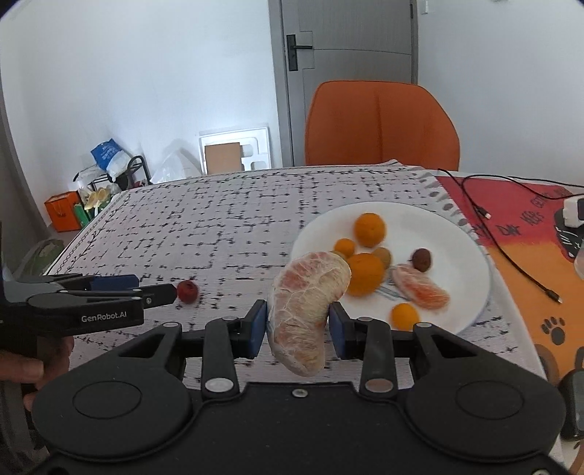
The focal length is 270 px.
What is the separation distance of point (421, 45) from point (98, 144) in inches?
92.82

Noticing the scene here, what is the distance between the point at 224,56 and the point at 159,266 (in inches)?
61.21

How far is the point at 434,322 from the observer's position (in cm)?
22.1

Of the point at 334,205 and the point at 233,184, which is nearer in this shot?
the point at 334,205

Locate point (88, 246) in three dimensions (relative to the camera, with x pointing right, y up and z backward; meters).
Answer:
(-0.370, -0.009, -0.370)

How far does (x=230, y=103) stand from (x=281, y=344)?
1.726 meters

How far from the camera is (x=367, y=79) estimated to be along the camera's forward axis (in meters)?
1.414

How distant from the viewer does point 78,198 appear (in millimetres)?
1651

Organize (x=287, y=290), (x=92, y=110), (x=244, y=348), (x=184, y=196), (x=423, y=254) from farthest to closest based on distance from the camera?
(x=92, y=110) → (x=184, y=196) → (x=423, y=254) → (x=287, y=290) → (x=244, y=348)

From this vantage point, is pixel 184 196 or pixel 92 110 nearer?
pixel 184 196

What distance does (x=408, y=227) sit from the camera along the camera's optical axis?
31.5cm

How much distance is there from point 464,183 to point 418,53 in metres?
1.380

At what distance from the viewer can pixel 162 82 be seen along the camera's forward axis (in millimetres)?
1384

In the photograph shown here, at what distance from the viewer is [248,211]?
40.7 centimetres

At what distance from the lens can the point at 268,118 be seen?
62.37 inches

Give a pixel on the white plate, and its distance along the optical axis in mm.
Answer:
(453, 234), 281 mm

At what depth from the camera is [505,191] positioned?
17.41 inches

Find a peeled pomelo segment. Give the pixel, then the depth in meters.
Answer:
(305, 306), 0.123 meters

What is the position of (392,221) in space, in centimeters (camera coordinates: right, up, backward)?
(11.4, 2.4, -32.2)
